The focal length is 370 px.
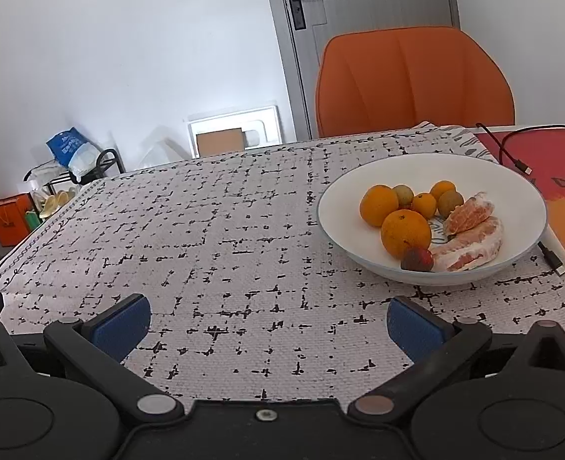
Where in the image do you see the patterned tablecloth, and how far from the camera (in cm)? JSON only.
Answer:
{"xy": [206, 259], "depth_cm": 35.3}

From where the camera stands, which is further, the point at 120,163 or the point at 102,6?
the point at 120,163

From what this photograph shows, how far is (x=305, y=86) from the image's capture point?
5.383ft

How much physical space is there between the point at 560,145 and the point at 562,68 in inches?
23.46

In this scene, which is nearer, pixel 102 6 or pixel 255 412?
pixel 255 412

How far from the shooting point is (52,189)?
1967mm

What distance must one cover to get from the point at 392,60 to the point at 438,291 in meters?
0.669

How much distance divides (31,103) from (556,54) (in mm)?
2510

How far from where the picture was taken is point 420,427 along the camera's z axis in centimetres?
5.1

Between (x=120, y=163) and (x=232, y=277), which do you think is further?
(x=120, y=163)

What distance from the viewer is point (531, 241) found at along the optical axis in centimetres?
22.3

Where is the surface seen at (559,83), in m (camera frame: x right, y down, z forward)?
(0.810, -0.404, 0.789)

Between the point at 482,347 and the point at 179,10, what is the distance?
6.052 ft

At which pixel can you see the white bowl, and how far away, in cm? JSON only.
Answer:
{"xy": [524, 199], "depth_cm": 27.8}

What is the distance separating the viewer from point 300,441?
5.1 centimetres

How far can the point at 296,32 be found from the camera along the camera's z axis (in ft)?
4.953

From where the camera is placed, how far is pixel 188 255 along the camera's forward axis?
36.2 centimetres

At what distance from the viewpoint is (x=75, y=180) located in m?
1.835

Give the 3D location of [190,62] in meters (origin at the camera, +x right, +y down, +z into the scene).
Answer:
(-0.443, -0.804, 1.626)
